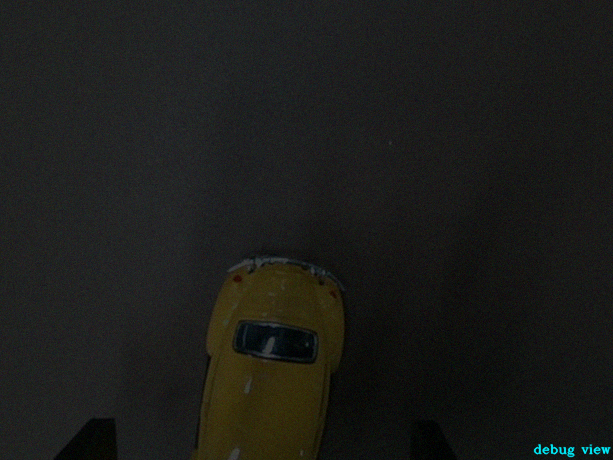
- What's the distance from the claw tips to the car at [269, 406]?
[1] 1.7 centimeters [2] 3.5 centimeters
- [1]
